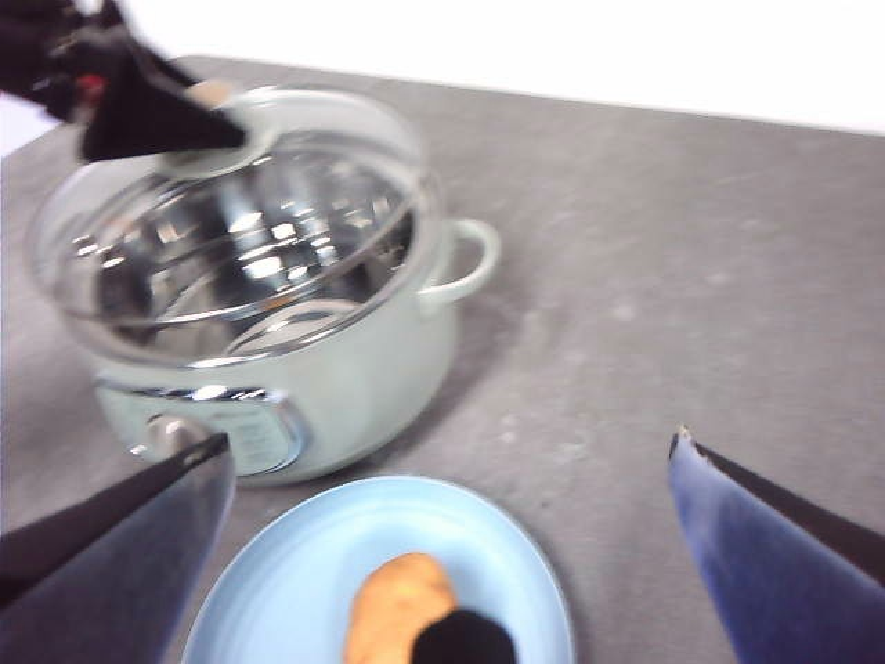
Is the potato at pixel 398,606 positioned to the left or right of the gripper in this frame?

Left.

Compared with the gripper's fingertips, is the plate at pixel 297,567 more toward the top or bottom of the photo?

Bottom.

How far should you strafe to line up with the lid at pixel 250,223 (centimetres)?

Left: 15.5 cm.

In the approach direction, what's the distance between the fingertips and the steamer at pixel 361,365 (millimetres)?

Approx. 206 mm.

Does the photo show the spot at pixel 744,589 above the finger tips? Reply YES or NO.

NO.

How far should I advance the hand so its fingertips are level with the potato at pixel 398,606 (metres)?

Approx. 0.116 m.

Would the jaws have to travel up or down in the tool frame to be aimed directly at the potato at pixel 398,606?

Down.

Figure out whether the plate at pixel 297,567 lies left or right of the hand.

Left.

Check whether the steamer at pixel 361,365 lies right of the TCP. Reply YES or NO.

NO.

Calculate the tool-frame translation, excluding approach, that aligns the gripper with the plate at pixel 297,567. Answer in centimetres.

Left: 9.2 cm, down: 19.3 cm.

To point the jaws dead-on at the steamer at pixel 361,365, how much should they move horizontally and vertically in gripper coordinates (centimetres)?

Left: 5.2 cm, down: 7.4 cm.

